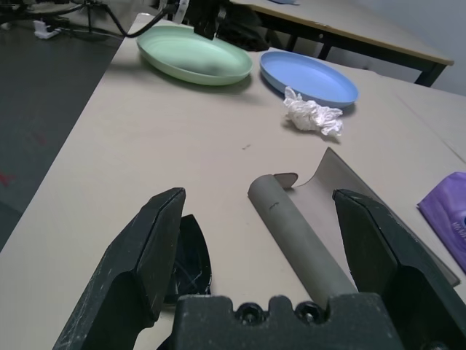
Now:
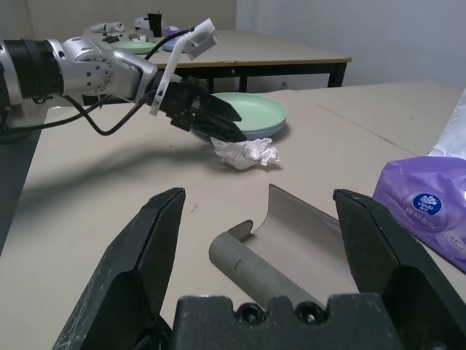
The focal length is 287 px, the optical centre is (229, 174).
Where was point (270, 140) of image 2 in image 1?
[340, 112]
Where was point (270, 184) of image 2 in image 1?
[328, 148]
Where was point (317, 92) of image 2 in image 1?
[401, 84]
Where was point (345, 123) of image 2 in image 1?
[420, 124]
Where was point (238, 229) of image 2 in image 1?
[283, 177]
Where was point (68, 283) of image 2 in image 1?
[124, 166]
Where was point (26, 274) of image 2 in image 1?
[92, 146]
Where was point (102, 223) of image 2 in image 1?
[162, 129]
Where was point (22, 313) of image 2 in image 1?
[84, 175]
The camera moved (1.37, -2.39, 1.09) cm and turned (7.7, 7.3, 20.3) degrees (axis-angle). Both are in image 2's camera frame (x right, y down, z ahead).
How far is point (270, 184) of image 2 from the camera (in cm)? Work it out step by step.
In image 1: (328, 148)
Lens distortion: small
Corrected for the turn = (328, 148) rotated by (-7.7, -7.3, -20.3) degrees = (281, 161)
Disparity in y = 161 − 184 = -23 px
Pixels from centre = 161 − 174 = -13 px
Depth = (focal length × move down − pixels from centre × move ahead) ÷ disparity = (287 × (-2.39) − (-13) × 1.09) ÷ (-23) = (-685.93 − (-14.17)) ÷ (-23) = -671.76 ÷ (-23) = 29.2 cm
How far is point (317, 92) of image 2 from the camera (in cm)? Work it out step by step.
In image 1: (401, 84)
Lens distortion: small
Corrected for the turn = (401, 84) rotated by (-7.7, -7.3, -20.3) degrees = (319, 86)
Disparity in y = 86 − 92 = -6 px, too small to triangulate
Estimated depth ≈ 79.4 cm
